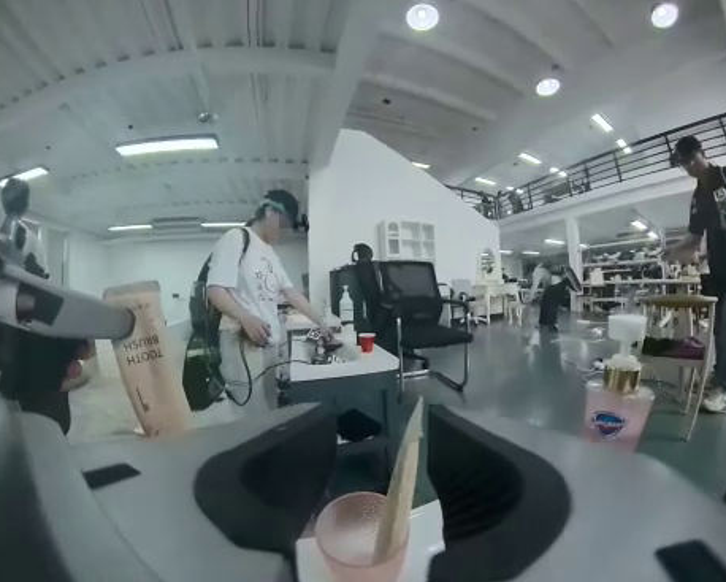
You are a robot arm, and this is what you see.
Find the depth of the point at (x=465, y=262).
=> 4.21 metres.
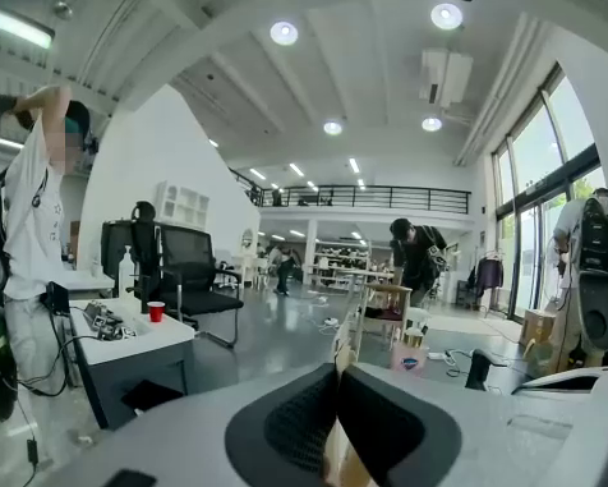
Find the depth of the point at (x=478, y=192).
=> 4.02 metres.
